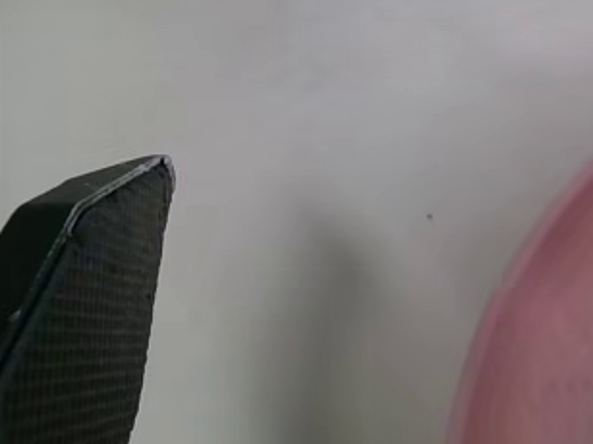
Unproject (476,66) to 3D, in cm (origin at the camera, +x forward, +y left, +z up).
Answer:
(17.7, -4.3, 3.7)

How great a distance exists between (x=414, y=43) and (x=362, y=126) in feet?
0.094

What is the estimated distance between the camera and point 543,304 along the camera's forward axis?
0.133m

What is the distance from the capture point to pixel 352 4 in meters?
0.191

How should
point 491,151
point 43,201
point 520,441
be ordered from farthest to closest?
1. point 491,151
2. point 520,441
3. point 43,201

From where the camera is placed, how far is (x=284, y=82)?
0.179m

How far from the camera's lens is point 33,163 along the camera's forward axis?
0.173 m

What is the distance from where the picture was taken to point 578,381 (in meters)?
0.131

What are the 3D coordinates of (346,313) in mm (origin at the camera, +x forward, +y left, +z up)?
(148, -10, -17)

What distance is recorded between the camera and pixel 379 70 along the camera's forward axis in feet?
0.587

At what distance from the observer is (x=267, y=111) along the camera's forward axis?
0.575ft

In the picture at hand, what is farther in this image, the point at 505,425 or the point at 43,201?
the point at 505,425

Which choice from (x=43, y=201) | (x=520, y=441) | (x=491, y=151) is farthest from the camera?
(x=491, y=151)

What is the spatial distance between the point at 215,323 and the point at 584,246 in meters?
0.070

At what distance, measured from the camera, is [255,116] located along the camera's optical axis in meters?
0.175

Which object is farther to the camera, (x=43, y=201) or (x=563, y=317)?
(x=563, y=317)

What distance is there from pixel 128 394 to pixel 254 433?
0.057 meters

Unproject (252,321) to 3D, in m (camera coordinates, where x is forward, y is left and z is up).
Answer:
(0.149, 0.008, -0.018)

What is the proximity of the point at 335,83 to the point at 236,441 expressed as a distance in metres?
0.083

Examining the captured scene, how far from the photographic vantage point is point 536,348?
131 mm

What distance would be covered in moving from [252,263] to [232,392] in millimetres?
26

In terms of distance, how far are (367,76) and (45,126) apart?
75 mm

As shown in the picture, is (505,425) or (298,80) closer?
(505,425)
